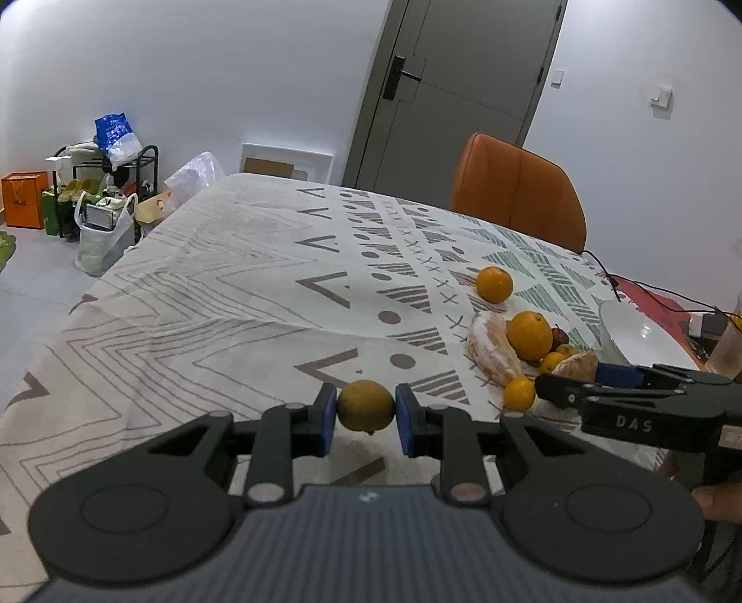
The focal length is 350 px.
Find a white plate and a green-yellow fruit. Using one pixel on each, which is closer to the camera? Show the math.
White plate: at (632, 337), depth ≈ 34.4 cm
Green-yellow fruit: at (364, 402), depth ≈ 13.0 cm
Comparison: 13.0 < 34.4
Closer to the camera: green-yellow fruit
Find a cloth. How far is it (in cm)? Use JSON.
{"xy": [269, 290], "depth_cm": 25.3}
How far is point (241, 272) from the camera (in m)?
0.261
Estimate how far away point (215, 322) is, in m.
0.212
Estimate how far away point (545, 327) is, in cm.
26.0
